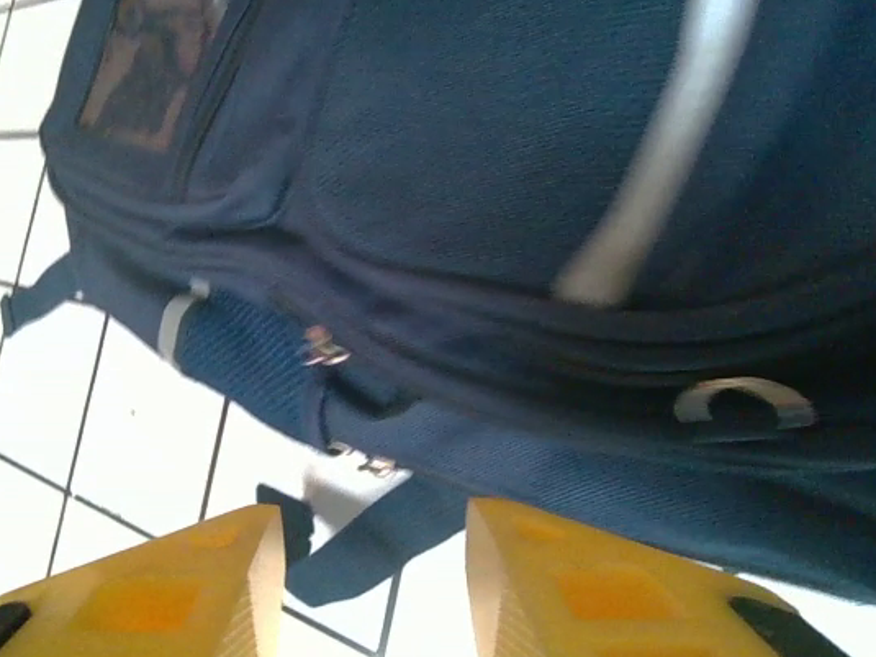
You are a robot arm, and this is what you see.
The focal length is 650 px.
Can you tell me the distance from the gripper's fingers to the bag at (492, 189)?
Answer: Something like 8.2 centimetres.
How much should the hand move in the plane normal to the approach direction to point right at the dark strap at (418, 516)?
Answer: The alignment correction needed for the dark strap at (418, 516) in gripper coordinates is 1.8 centimetres right and 9.3 centimetres down.
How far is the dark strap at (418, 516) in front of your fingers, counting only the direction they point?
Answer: It's 9.7 centimetres.
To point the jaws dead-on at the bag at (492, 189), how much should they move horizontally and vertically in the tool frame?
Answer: In the tool frame, pointing the fingers straight at the bag at (492, 189) calls for a shift of 2.7 centimetres right and 3.0 centimetres up.
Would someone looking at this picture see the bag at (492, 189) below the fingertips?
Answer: No.
